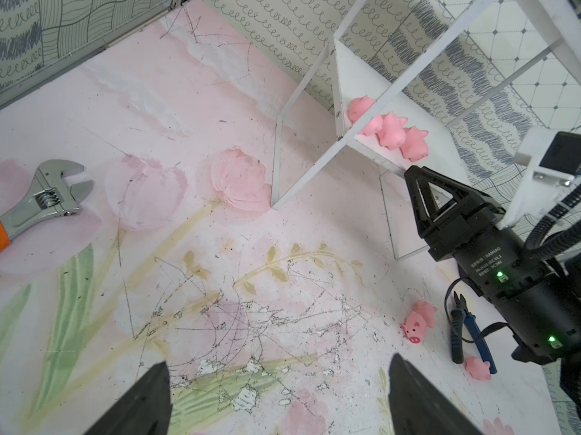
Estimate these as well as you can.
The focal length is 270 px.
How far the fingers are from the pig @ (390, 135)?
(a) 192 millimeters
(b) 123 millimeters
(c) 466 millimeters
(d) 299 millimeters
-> d
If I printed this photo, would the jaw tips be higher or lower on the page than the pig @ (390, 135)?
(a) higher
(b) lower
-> b
